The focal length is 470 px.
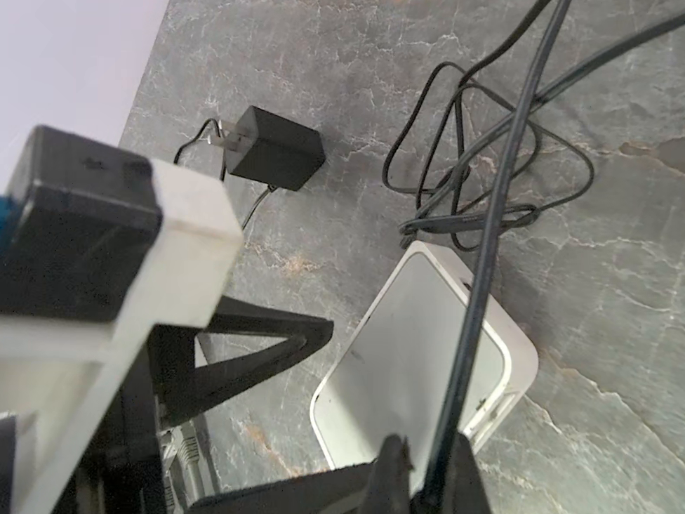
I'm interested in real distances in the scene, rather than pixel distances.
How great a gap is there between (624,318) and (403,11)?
0.647 feet

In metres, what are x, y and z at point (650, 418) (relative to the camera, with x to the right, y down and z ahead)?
(0.103, 0.050, 0.150)

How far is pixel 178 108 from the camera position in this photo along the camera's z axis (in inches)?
19.65

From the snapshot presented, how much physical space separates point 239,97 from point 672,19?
0.329 metres

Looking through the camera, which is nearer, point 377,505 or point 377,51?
point 377,505

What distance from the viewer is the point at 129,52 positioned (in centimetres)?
62.9

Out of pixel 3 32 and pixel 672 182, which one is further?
pixel 3 32

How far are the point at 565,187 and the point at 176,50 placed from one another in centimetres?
47.9

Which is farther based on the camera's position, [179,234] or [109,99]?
[109,99]

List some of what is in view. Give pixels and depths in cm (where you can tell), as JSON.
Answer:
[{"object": "switch", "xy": [417, 350], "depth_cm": 20.3}, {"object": "plug", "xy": [424, 510]}, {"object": "black adapter", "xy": [274, 148], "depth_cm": 28.1}]

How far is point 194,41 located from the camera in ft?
1.619

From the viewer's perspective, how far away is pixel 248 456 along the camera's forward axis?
32.7 centimetres

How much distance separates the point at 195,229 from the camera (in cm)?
11.0

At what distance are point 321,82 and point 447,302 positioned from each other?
0.614 feet

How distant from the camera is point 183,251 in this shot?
111 millimetres

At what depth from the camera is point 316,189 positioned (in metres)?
0.305

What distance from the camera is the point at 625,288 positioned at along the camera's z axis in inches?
6.22

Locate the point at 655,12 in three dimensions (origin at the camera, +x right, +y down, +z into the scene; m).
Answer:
(0.119, -0.087, 0.154)
